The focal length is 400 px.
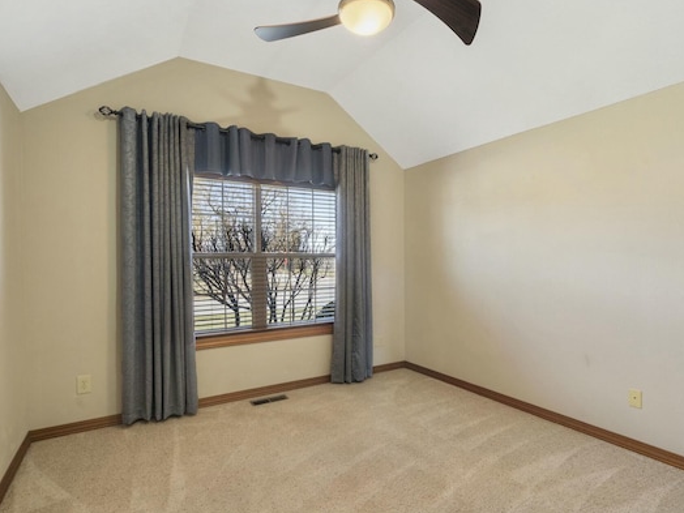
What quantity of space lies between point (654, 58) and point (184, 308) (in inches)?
129

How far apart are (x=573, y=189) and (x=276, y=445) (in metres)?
2.57

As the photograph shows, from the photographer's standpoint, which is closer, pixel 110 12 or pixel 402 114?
pixel 110 12

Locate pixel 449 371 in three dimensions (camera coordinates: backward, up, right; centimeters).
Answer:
(-361, -107, 100)

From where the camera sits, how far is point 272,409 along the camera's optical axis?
305cm

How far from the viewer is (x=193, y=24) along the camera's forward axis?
102 inches

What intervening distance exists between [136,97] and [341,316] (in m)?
2.34

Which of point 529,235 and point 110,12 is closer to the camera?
point 110,12

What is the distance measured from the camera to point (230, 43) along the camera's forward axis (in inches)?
112

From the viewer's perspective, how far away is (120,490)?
2.02 metres

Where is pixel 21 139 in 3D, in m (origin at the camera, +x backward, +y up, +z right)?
(-2.58, 0.74, -2.01)

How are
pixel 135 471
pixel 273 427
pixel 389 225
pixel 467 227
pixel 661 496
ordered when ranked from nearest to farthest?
1. pixel 661 496
2. pixel 135 471
3. pixel 273 427
4. pixel 467 227
5. pixel 389 225

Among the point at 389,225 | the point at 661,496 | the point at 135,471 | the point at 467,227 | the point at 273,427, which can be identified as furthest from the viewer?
the point at 389,225

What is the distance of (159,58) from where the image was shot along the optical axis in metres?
2.89

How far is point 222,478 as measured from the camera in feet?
6.91

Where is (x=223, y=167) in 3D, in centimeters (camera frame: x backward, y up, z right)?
(-316, 70, -92)

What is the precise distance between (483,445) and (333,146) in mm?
2708

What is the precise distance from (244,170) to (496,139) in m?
2.02

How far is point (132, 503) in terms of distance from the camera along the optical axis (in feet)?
6.26

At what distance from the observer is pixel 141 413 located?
2.81 m

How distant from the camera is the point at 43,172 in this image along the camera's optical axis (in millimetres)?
2638

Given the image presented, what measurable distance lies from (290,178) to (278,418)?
6.31ft
